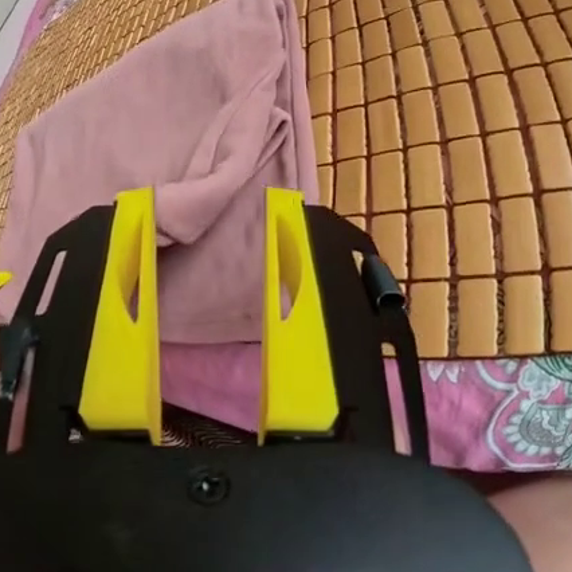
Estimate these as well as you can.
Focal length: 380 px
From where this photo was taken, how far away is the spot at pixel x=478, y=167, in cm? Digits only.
22
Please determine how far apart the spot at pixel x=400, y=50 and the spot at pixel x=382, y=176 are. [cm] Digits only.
11
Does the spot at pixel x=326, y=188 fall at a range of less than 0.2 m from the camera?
no
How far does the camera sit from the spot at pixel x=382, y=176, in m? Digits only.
0.25
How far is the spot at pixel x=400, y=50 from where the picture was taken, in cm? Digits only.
26
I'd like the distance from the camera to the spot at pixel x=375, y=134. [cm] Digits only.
26
